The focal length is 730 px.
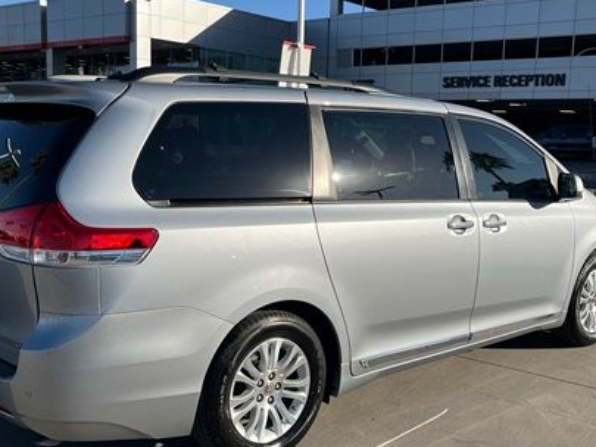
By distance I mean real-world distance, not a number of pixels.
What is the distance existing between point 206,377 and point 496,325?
2.14 m

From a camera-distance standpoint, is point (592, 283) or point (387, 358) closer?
point (387, 358)

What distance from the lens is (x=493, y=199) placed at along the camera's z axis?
4.55 meters

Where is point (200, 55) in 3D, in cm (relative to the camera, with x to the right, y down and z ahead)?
(-525, -909, 3916)

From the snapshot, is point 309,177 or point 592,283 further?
point 592,283

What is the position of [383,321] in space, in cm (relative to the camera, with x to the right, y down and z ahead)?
(45, 52, 385)

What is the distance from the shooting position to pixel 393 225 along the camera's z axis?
387cm

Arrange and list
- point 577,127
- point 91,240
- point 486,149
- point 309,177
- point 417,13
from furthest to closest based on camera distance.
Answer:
1. point 417,13
2. point 577,127
3. point 486,149
4. point 309,177
5. point 91,240

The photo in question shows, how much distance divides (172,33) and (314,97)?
3531cm

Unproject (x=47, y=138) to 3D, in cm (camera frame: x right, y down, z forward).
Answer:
(-110, -37, 319)

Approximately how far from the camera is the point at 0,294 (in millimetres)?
3058

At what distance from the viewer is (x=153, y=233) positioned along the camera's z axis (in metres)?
2.98

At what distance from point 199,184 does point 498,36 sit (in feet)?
127

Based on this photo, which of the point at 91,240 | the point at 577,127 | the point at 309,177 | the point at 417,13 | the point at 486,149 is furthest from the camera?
the point at 417,13

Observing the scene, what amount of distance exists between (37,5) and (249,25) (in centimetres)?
1172

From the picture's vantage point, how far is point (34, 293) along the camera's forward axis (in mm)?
2905

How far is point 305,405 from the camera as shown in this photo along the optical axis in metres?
3.58

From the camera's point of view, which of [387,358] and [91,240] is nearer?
[91,240]

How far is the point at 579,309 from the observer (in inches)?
209

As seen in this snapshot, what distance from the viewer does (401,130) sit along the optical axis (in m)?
4.15

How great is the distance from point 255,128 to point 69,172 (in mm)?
947

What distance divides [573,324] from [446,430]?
1838 millimetres

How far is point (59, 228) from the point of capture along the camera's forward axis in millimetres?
2851
